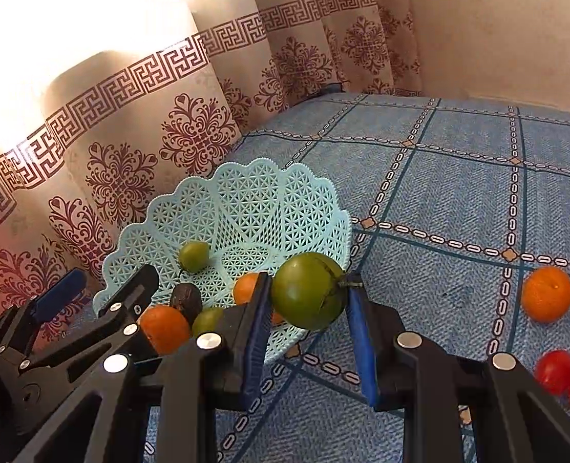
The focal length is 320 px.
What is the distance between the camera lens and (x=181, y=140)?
0.426m

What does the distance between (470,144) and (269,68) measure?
13.40 inches

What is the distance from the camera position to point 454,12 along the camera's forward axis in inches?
27.63

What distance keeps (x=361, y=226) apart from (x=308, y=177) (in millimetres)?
65

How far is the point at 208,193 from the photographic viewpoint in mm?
311

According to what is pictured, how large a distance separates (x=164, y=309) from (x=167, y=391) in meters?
0.160

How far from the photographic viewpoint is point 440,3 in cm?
71.1

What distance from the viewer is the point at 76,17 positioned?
0.281 m

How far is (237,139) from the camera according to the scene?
1.589ft

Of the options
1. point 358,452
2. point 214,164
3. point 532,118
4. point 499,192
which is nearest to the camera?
point 358,452

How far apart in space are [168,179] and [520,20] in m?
1.034

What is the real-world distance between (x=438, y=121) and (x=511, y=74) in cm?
71.0

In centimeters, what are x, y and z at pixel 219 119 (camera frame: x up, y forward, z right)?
(16.3, 44.0, -9.8)

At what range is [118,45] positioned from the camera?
33.0cm

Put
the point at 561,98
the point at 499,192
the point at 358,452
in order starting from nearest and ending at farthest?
1. the point at 358,452
2. the point at 499,192
3. the point at 561,98

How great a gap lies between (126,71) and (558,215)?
53.3 cm

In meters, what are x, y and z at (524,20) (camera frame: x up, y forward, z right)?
(0.609, 0.568, 0.703)

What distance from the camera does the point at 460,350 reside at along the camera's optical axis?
0.174 meters

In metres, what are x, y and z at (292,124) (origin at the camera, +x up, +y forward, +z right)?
(0.158, 0.452, 0.010)

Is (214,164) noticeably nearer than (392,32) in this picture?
Yes

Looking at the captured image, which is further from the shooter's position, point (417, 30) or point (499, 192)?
point (417, 30)

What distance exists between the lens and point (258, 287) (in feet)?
0.367

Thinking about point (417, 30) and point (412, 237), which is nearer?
point (412, 237)
